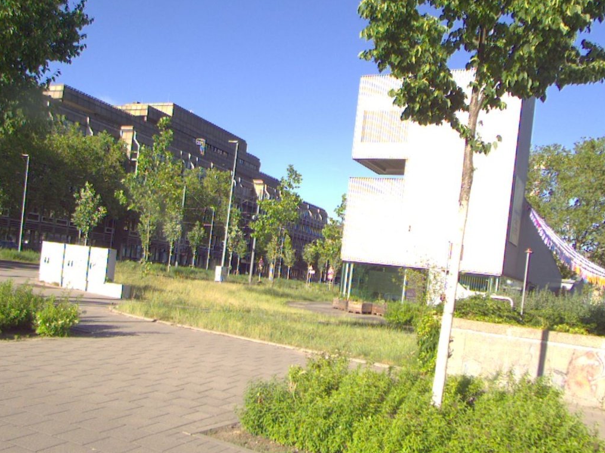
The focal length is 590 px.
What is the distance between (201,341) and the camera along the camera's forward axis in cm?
966

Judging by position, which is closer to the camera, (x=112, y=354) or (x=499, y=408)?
(x=499, y=408)

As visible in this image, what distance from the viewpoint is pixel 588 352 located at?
26.3ft

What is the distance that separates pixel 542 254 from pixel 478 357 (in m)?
39.9

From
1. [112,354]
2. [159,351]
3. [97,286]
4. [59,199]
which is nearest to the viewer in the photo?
[112,354]

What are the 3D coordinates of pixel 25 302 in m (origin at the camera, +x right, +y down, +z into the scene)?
(-4.17, 1.11, 8.68)

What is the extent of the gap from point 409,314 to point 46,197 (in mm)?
64943

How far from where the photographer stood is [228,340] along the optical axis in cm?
1025

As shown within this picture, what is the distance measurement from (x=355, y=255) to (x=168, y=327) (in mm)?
25194

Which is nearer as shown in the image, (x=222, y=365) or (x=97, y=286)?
(x=222, y=365)

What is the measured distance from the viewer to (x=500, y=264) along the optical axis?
3159cm

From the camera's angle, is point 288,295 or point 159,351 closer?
point 159,351

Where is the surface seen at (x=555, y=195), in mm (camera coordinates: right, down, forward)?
(34148, -3815, 81221)

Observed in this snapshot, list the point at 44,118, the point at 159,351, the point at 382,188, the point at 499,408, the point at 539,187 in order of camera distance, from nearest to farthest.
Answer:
1. the point at 499,408
2. the point at 159,351
3. the point at 44,118
4. the point at 382,188
5. the point at 539,187

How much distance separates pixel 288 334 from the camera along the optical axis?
36.5 ft

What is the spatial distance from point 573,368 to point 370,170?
31.6 meters

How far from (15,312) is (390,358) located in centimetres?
584

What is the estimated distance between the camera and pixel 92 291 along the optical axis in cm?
1874

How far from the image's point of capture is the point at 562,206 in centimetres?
6923

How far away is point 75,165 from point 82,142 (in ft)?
9.15

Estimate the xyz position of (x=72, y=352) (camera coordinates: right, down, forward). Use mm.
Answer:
(-2974, 1565, 7407)

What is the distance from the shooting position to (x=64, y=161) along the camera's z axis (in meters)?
69.3

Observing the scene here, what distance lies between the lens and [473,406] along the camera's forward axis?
230 inches
